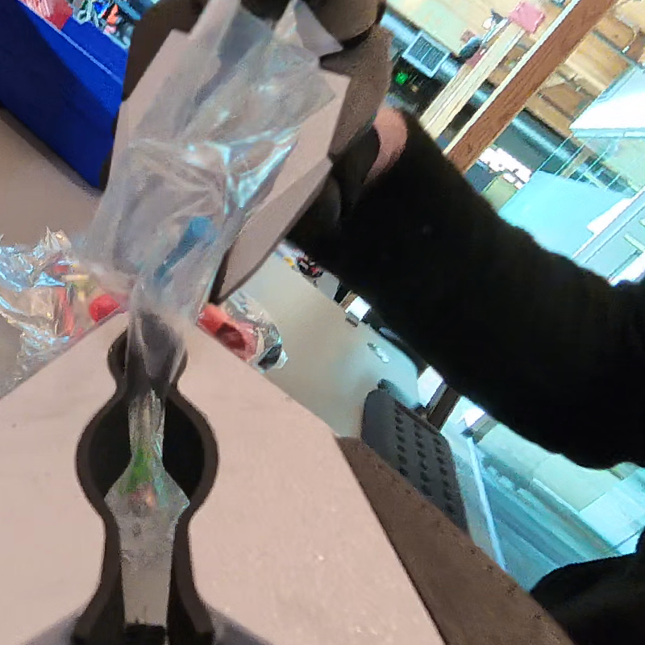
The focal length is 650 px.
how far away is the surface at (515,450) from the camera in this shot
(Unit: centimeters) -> I'd say 476.7 centimeters.
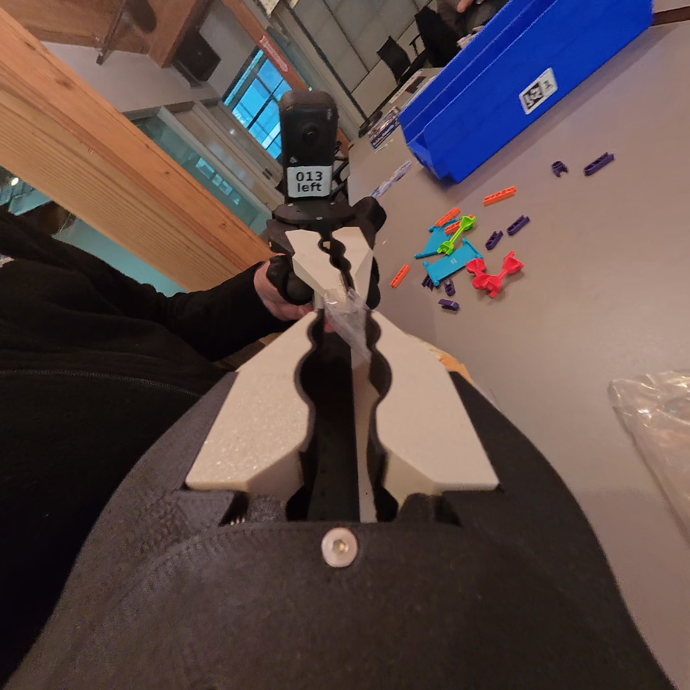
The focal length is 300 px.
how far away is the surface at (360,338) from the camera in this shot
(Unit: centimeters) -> I'd say 15.4 centimeters.
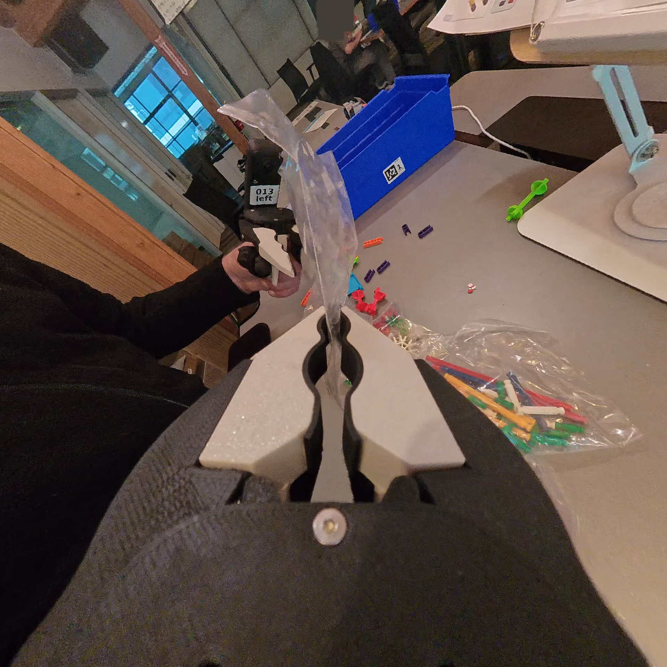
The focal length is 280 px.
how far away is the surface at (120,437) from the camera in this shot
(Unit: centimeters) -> I'd say 28.8 centimeters.
